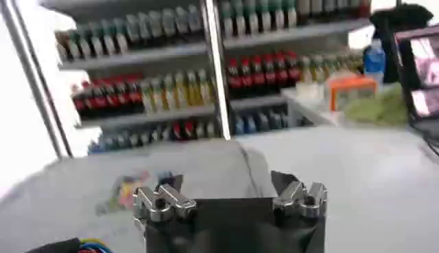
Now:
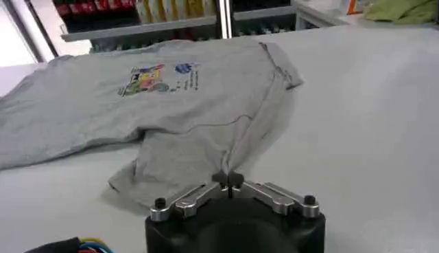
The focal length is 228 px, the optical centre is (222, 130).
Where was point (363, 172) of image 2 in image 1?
out of view
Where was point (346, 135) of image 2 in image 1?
out of view
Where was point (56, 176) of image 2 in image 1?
out of view
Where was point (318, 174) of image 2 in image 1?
out of view
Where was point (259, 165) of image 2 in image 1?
out of view
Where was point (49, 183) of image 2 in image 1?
out of view
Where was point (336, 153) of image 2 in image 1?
out of view
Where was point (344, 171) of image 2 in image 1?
out of view
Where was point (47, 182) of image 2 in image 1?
out of view
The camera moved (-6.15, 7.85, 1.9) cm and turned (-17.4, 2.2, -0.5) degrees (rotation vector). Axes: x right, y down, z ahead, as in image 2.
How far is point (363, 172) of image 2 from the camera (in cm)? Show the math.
Same point in image 1: out of view, so can't triangulate
Depth ≈ 23.8 cm
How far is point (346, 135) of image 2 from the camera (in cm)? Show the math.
Same point in image 1: out of view, so can't triangulate
Depth ≈ 28.0 cm
